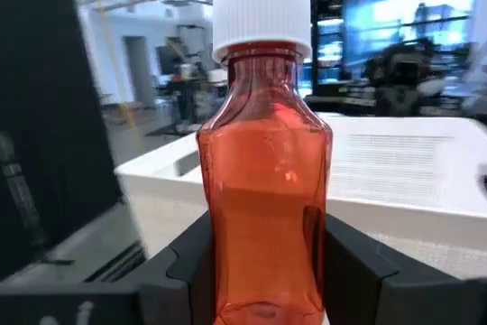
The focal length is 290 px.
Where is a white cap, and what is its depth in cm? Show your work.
Position in the image: (261, 25)
Opposite edges: (212, 32), (310, 32)
Span in pixels = 310 - 212 = 98 px
Real span ≈ 2.8 cm
Depth = focal length × real span / span in pixels = 290 × 2.8 / 98 = 8.3 cm
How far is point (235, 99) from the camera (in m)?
0.083
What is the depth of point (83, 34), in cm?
219.8
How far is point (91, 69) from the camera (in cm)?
229.0
